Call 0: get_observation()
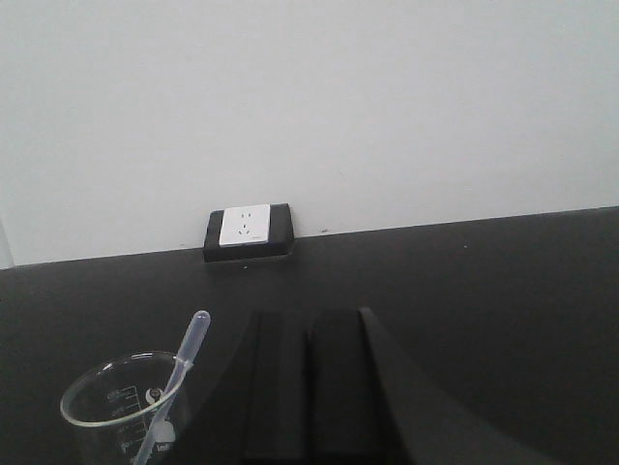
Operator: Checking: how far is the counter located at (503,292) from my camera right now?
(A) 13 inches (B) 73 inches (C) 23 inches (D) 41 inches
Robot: (C)
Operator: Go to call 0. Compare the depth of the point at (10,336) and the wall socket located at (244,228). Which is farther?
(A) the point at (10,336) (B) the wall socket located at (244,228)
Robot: (B)
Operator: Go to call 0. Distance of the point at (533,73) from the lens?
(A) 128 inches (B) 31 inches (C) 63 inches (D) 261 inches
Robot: (B)
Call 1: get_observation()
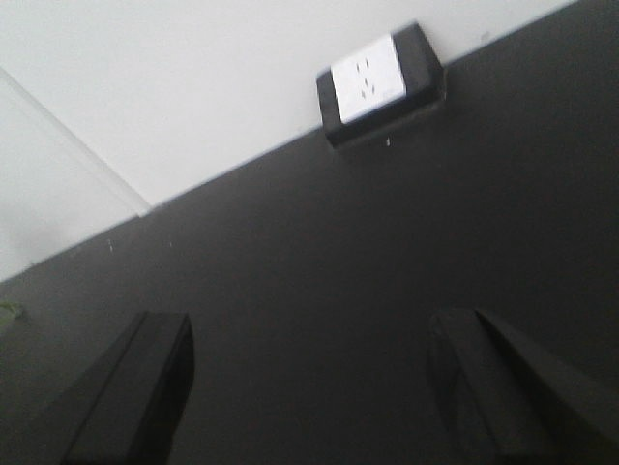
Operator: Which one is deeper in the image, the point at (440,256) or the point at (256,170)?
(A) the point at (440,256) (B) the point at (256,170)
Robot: (B)
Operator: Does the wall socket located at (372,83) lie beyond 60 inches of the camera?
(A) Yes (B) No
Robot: (B)
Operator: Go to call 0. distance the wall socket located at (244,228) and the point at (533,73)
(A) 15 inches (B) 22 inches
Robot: (B)
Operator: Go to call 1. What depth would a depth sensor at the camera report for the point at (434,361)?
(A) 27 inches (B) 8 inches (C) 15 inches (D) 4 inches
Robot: (D)
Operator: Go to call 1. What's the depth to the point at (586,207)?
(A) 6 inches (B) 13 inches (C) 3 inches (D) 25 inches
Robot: (B)
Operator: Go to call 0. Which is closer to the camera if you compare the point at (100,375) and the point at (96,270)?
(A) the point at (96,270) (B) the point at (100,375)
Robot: (B)
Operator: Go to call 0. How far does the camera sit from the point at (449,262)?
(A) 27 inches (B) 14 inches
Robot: (A)
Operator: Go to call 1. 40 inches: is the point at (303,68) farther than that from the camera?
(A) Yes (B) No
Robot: (B)
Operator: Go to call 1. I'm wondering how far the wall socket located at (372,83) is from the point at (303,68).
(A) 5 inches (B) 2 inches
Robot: (A)
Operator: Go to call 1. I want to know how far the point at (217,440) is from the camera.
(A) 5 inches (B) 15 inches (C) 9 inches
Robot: (B)
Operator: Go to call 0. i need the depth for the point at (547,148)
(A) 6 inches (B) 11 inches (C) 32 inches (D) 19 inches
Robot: (C)
